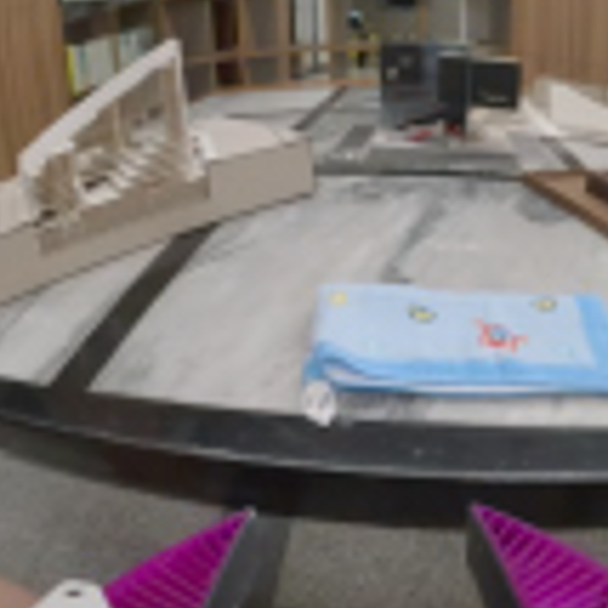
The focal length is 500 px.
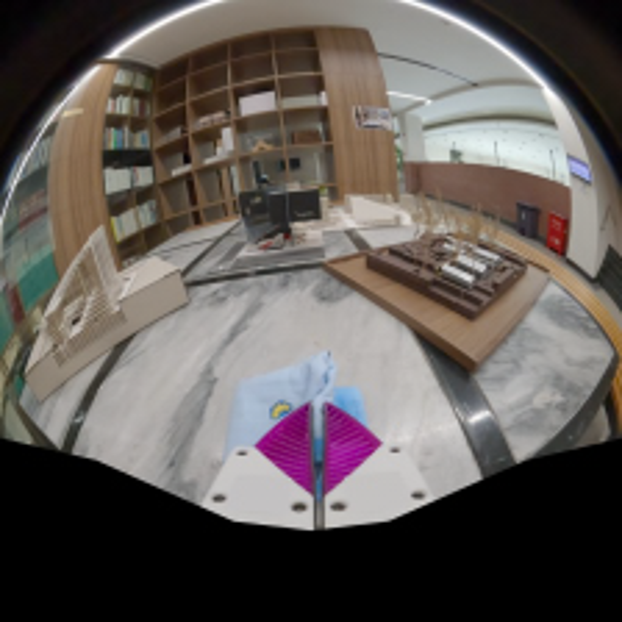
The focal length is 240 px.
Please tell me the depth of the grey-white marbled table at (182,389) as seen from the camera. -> 11.6 inches.
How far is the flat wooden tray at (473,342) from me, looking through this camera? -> 11.8 inches.
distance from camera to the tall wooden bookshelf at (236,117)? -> 78.7 inches.
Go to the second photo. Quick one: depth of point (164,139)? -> 87.6 inches.
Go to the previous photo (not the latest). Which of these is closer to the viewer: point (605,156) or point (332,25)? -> Point (605,156).
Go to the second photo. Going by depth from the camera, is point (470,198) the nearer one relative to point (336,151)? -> No.
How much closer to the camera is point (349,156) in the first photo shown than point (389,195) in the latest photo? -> 14.2 inches.
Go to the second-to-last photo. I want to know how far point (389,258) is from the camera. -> 21.2 inches.
